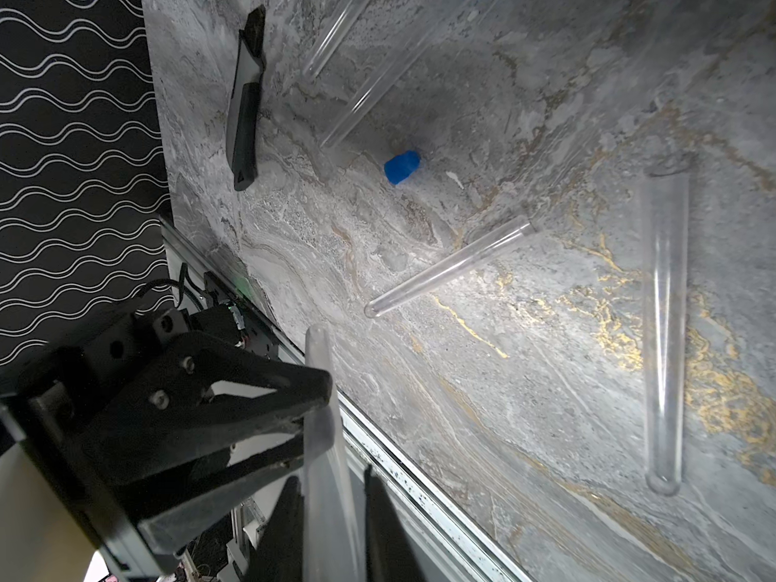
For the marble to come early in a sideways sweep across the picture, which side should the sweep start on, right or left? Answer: Right
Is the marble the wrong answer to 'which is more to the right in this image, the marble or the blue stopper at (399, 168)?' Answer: No
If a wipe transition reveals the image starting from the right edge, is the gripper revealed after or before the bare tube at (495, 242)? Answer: After
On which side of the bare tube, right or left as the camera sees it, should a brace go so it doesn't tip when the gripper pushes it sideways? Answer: Right
